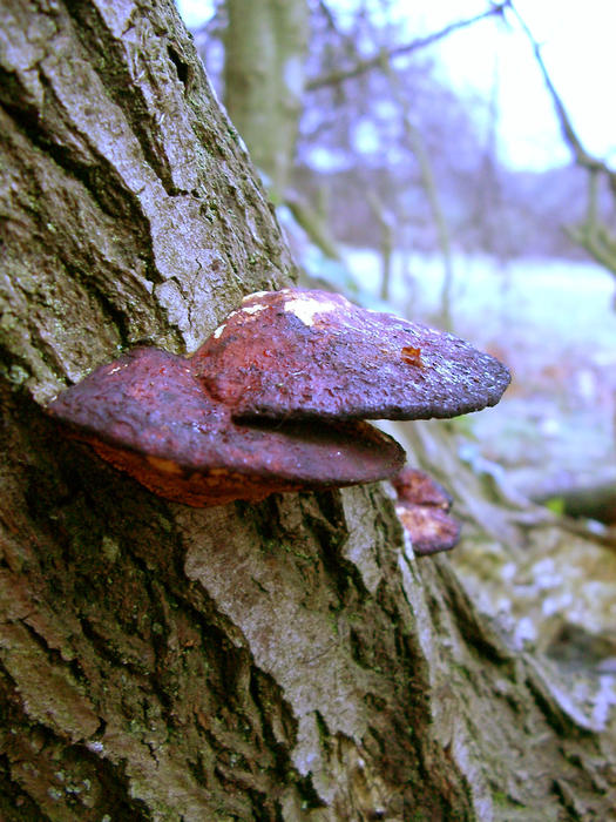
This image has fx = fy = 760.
depth of the shelf fungus cap @ (x=205, y=436):
22.8 centimeters
the bracket fungus @ (x=276, y=398) distance from lens:
23.9 centimeters
the point at (x=127, y=15) camera depth:
25.5 centimeters
